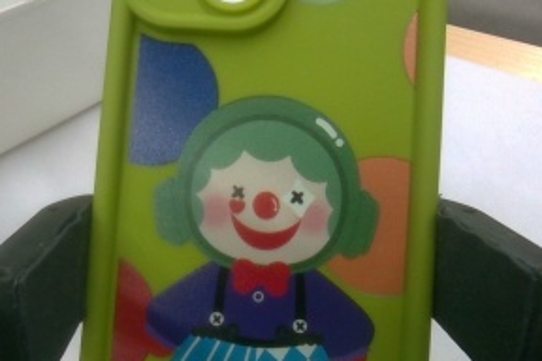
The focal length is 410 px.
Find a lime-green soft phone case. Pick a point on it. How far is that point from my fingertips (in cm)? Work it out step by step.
Where the fingertips would meet: at (249, 211), depth: about 11.2 cm
Lime-green soft phone case: at (266, 192), depth: about 8.1 cm
Forward = object depth - fingertip depth = 8.1 - 11.2 = -3.1 cm
Right of the fingertips: about 0.1 cm
Down from the fingertips: about -0.6 cm
Total distance = sqrt(forward^2 + right^2 + down^2) = sqrt((-3.1)^2 + 0.1^2 + (-0.6)^2) = 3.2 cm
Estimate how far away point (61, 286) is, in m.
0.069
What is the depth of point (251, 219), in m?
0.081
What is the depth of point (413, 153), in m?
0.079
